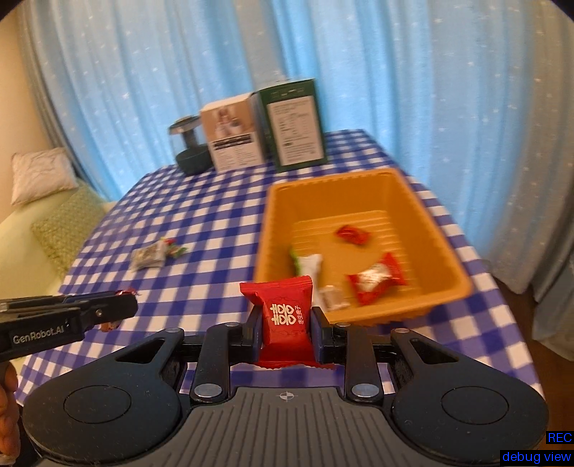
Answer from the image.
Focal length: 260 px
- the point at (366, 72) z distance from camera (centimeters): 67.4
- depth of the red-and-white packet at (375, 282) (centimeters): 29.6
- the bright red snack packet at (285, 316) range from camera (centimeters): 13.2
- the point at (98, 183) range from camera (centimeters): 133.6
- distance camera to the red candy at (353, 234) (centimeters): 38.5
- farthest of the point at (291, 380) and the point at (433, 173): point at (433, 173)
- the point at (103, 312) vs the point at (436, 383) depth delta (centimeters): 9.4
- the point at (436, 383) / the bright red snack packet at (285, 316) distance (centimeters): 8.7
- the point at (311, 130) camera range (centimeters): 56.1
